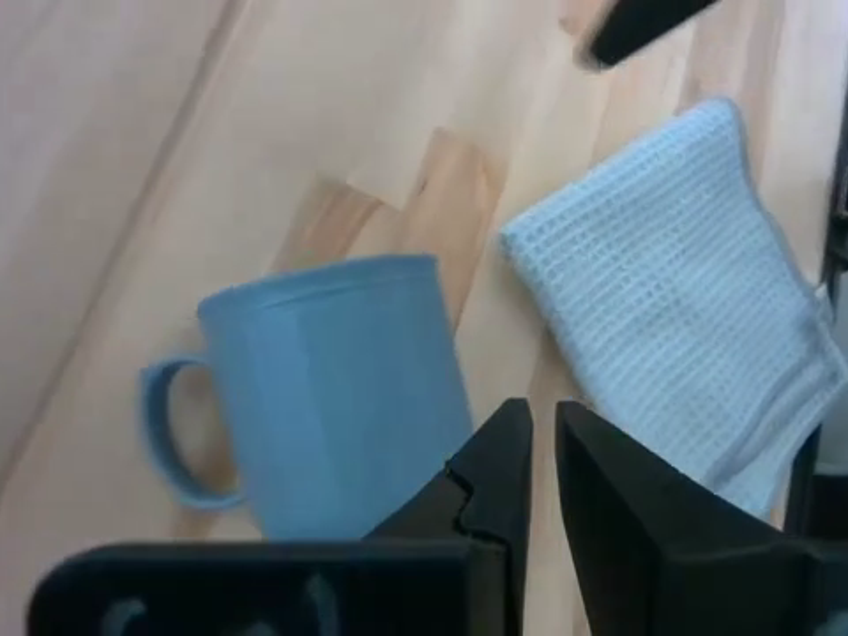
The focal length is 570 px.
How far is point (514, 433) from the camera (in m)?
0.089
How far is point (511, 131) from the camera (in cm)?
29.8
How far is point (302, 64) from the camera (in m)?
0.258
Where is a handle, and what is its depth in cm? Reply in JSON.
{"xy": [198, 495], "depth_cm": 21.7}
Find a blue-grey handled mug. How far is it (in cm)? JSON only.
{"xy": [329, 355], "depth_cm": 17.2}
